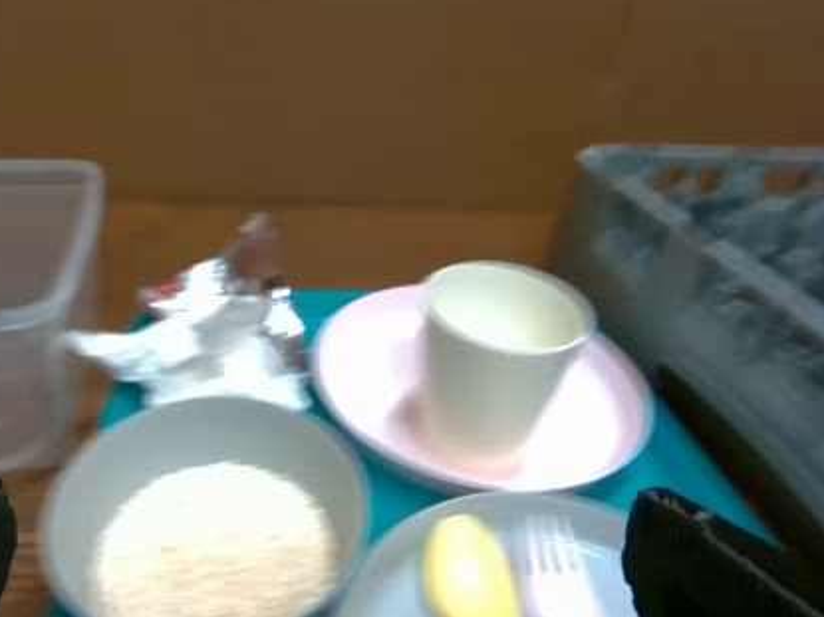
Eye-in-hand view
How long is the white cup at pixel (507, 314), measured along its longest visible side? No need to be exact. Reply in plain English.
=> Probably 10 centimetres.
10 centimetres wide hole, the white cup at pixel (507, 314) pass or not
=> yes
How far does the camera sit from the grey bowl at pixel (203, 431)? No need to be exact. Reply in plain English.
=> Close to 30 centimetres.
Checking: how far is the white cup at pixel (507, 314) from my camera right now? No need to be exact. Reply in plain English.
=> Maybe 34 centimetres.
